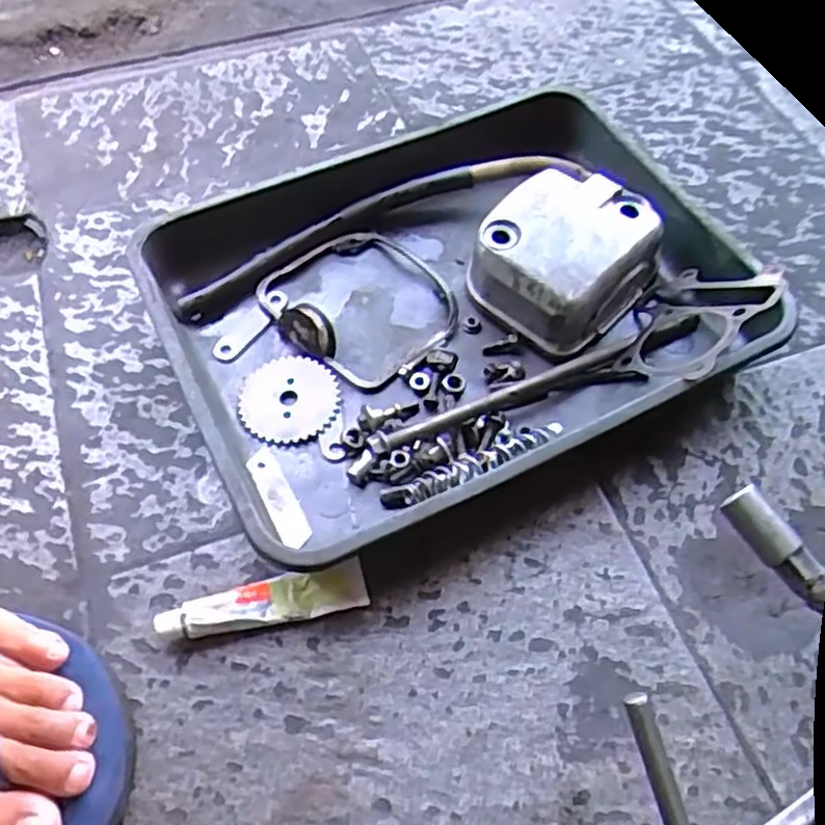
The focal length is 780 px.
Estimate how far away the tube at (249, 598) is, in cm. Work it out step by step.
Edge pixels: (154, 631), (364, 580)
Physical span ≈ 11.8 cm
Span in the image = √((364 − 154)² + (631 − 580)²) = 216 px
Distance = focal length × physical span ÷ span in the image = 780 × 11.8 ÷ 216 = 42.6 cm
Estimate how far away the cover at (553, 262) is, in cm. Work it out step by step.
Edge pixels: (615, 182), (511, 329)
Physical span ≈ 12.2 cm
Span in the image = √((615 − 511)² + (329 − 182)²) = 180 px
Distance = focal length × physical span ÷ span in the image = 780 × 12.2 ÷ 180 = 52.9 cm
